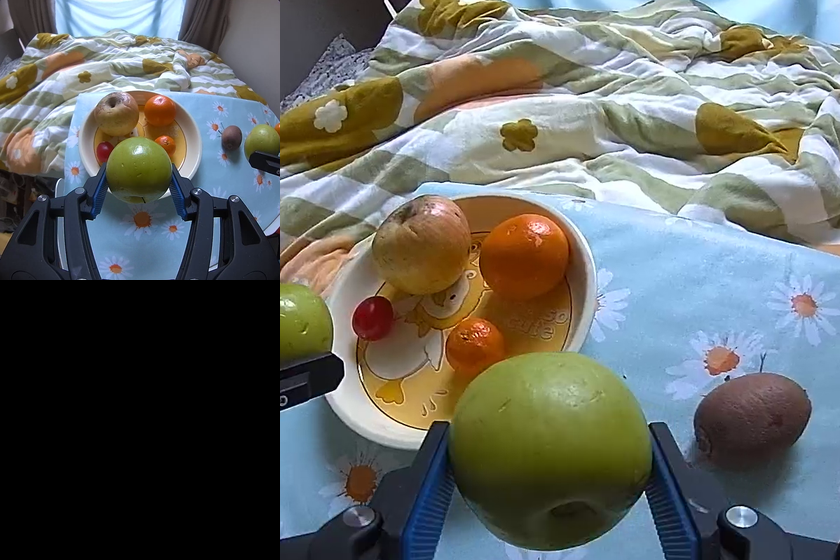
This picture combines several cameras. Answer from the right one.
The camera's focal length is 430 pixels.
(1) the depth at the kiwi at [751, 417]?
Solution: 18.8 centimeters
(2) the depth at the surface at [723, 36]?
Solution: 87.6 centimeters
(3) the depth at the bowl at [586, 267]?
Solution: 26.2 centimeters
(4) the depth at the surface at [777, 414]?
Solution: 18.6 centimeters
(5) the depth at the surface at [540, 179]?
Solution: 67.2 centimeters
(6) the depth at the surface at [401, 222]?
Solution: 28.8 centimeters
